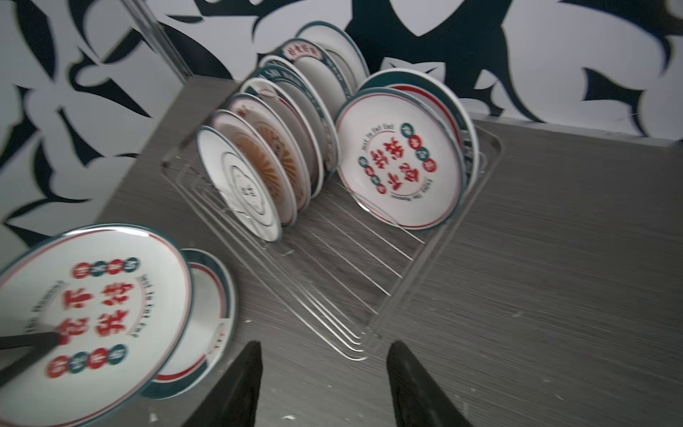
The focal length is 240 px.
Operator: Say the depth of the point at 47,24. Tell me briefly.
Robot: From the viewpoint of this photo, the point at 47,24 is 42.5 cm away.
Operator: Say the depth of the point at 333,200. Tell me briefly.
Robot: From the viewpoint of this photo, the point at 333,200 is 43.4 cm away.
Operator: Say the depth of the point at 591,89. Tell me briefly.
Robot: From the viewpoint of this photo, the point at 591,89 is 38.3 cm away.
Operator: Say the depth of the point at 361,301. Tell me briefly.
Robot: From the viewpoint of this photo, the point at 361,301 is 36.4 cm away.
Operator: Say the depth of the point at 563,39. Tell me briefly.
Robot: From the viewpoint of this photo, the point at 563,39 is 34.5 cm away.
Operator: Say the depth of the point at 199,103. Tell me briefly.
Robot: From the viewpoint of this photo, the point at 199,103 is 58.9 cm away.
